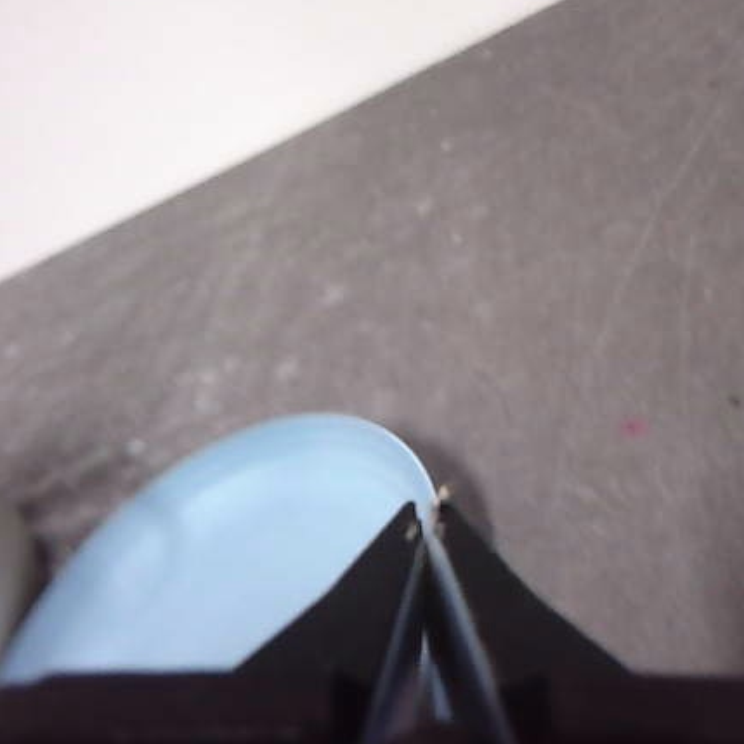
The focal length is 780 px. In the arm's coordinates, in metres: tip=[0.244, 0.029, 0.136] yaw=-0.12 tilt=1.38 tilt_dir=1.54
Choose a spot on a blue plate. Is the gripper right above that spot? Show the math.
Blue plate: pixel (231, 555)
Going straight down, the gripper lands: below the image
Offset right in the image ≈ -0.144 m
Offset up in the image ≈ 0.144 m
Image right, in the arm's axes = (cos(yaw), sin(yaw)) = (cos(-0.12), sin(-0.12)) = (0.993, -0.120)
Image up, in the arm's axes = (-sin(yaw), cos(yaw)) = (0.120, 0.993)
Move = offset right × image right + offset up × image up = -0.144 × (0.993, -0.120) + 0.144 × (0.120, 0.993) = (-0.126, 0.160) m
Goal = tip + move = (0.244, 0.029) + (-0.126, 0.160) = (0.118, 0.189) m
Distance to move = √((-0.126)² + 0.160²) = 0.204 m
Lined up (within 0.02 m)? 0.204 ≥ 0.02, so no
